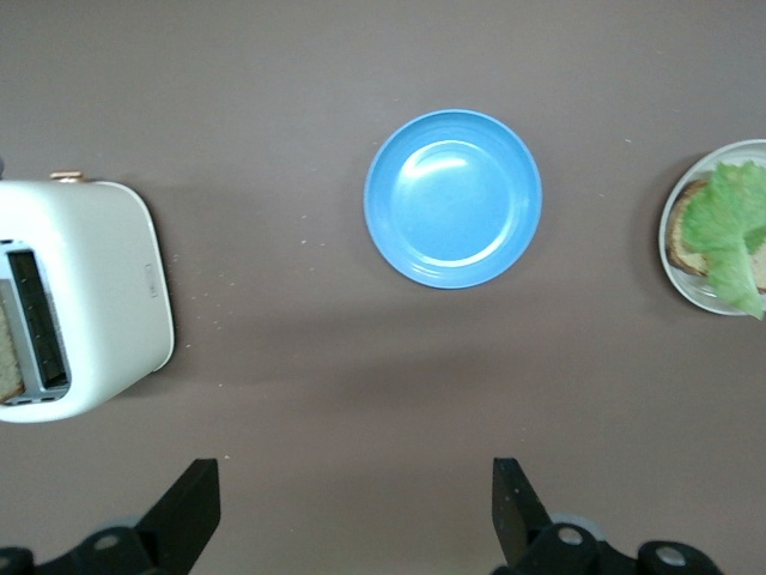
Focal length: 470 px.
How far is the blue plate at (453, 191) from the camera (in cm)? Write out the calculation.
Actual span ≈ 19.8 cm
Edges: (453, 110), (453, 288)
Apparent span = 288 - 110 = 178 px
Distance from the camera = focal length · actual span / apparent span = 470 · 19.8 / 178 = 52.3 cm
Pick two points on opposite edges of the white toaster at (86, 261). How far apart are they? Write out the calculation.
Actual span ≈ 22.6 cm
Edges: (86, 182), (86, 410)
Apparent span = 410 - 182 = 228 px
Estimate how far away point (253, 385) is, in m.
0.591
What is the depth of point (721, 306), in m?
0.544
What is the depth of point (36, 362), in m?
0.425
